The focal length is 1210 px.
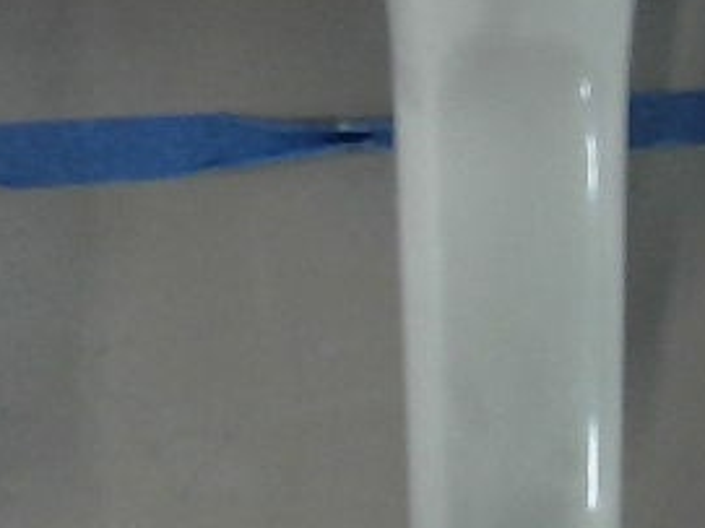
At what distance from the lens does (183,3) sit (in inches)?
6.59

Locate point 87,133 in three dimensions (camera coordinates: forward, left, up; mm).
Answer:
(172, 37, 18)

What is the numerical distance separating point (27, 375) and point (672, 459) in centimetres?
12.2

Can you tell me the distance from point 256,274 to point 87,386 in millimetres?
31

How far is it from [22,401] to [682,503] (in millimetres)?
130

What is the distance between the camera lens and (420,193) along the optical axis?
4.86 inches

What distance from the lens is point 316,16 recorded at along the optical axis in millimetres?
173

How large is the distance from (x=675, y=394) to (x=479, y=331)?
11.2 centimetres

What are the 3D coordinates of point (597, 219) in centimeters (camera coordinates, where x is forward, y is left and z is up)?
(12.3, -2.5, 0.5)

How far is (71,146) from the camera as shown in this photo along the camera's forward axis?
0.172 meters

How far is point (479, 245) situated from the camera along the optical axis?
12.3 cm

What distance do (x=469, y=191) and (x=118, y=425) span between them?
95 mm

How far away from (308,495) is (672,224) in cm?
7.9

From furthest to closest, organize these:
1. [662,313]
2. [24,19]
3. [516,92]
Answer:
[662,313] > [24,19] > [516,92]

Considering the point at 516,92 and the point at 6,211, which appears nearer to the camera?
the point at 516,92

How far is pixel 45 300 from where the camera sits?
7.17 inches

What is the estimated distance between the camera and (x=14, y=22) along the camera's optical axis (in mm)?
162

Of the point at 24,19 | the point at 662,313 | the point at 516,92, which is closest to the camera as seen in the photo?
the point at 516,92

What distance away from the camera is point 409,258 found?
12.8 centimetres

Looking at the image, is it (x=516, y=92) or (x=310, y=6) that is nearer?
(x=516, y=92)

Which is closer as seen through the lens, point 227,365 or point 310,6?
point 310,6

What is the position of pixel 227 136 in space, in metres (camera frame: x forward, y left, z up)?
(0.178, 0.018, 0.019)

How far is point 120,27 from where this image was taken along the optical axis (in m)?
0.166
